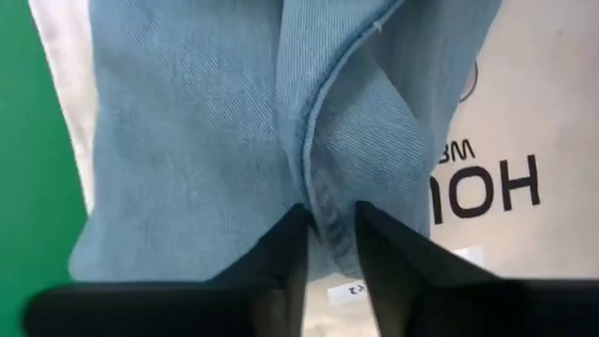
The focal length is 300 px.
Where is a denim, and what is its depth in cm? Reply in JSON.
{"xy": [300, 68], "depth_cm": 10.3}
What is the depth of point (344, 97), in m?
0.107
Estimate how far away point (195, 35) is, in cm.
12.7
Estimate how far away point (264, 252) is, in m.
0.068
